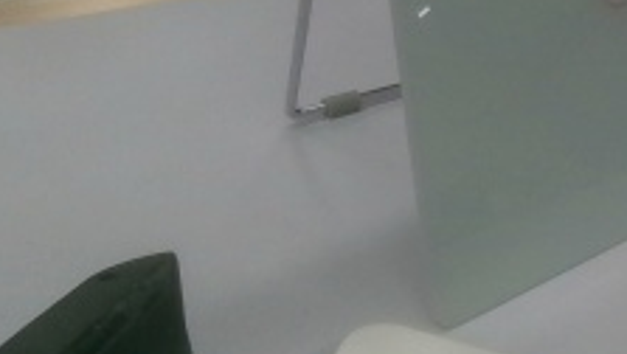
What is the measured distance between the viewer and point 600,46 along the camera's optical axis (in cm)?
20.8

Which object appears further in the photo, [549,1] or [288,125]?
[288,125]

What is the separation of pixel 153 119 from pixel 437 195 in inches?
7.01

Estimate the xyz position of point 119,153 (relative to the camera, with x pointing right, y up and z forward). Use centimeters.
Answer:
(-8.8, 1.0, 29.7)

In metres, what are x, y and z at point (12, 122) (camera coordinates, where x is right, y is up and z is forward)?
(-0.143, 0.025, 0.320)

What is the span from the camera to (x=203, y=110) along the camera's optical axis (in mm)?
326

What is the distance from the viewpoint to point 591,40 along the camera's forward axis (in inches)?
8.08

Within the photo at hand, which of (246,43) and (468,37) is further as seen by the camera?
(246,43)

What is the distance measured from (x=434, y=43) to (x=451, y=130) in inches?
1.06

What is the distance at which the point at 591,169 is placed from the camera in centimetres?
22.0

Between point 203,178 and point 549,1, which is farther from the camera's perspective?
point 203,178

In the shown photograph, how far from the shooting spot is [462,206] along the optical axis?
196 millimetres

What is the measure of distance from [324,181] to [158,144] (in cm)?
8.3

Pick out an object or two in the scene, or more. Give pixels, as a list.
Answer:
- thin metal wire stand (307,26)

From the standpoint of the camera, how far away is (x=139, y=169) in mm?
287

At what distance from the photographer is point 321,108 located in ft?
1.037

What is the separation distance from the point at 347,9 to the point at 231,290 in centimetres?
25.6

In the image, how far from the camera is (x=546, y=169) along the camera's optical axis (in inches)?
8.25
